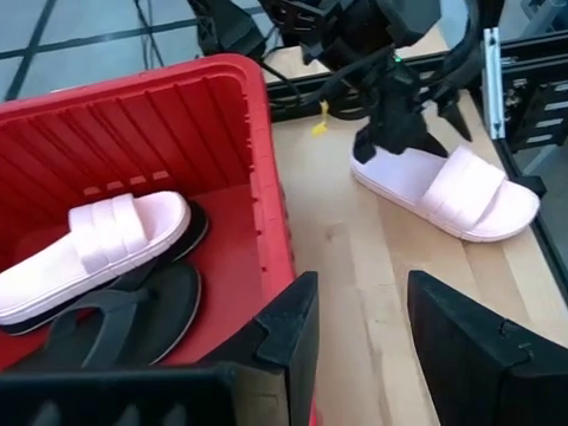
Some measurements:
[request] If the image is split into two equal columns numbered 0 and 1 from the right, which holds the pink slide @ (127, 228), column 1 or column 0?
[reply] Column 1
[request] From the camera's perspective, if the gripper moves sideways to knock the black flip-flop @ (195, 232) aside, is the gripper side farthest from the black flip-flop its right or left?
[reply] Right
